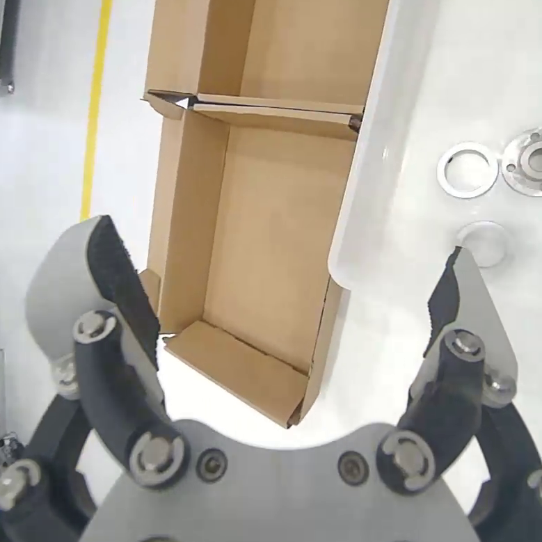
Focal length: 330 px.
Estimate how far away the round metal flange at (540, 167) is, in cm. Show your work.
Real span: about 5.7 cm
Endpoints: (540, 127), (540, 195)
Span in pixels = 195 - 127 = 68 px
Distance = focal length * real span / span in pixels = 330 * 5.7 / 68 = 27.7 cm
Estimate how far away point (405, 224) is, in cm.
33.3
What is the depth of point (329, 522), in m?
0.053
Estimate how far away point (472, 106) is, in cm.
29.7
